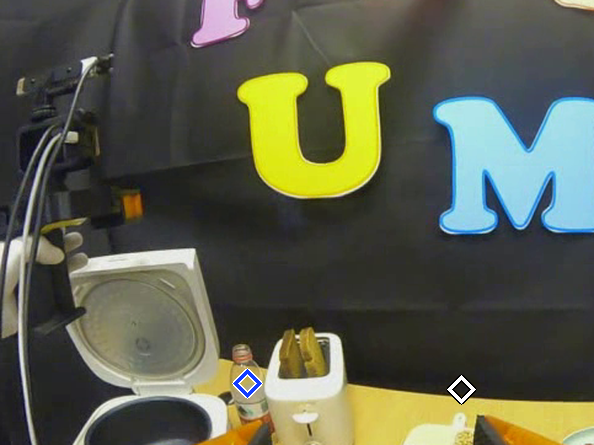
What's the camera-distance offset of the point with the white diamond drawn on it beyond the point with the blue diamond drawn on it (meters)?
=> 0.159 meters.
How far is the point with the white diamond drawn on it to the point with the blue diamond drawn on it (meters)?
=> 0.468 meters.
